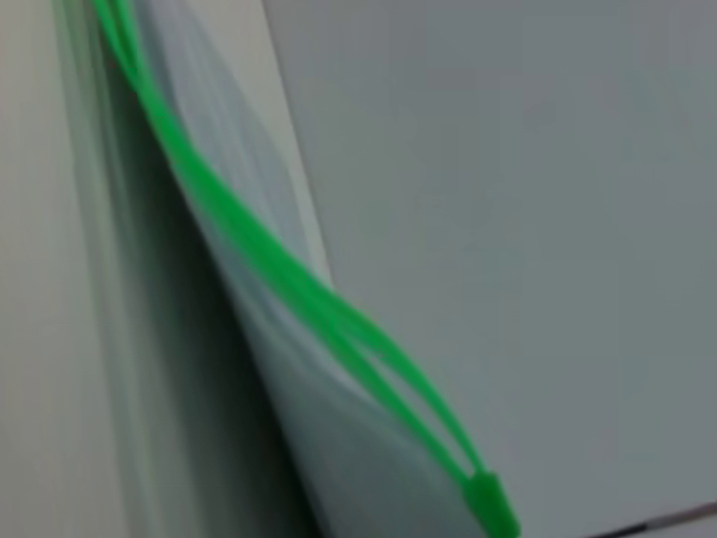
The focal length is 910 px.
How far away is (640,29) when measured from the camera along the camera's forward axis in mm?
479

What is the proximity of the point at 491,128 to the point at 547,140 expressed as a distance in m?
0.029

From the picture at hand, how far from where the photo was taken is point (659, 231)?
44.4cm

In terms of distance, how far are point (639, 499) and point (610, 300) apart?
0.090m

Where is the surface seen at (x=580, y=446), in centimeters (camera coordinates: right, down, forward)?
(10.2, 8.1, 42.6)

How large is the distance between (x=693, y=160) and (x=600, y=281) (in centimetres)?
8.0

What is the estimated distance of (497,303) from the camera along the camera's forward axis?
44.3 centimetres

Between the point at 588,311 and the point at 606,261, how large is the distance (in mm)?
26

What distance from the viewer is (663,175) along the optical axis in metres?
0.455

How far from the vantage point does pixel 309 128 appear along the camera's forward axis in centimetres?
48.0

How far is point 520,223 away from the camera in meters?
0.450

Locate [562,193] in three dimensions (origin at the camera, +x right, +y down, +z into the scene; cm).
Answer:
(10.1, -3.7, 45.4)

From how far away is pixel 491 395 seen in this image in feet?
1.423

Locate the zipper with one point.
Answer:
(253,246)

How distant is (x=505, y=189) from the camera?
458 mm
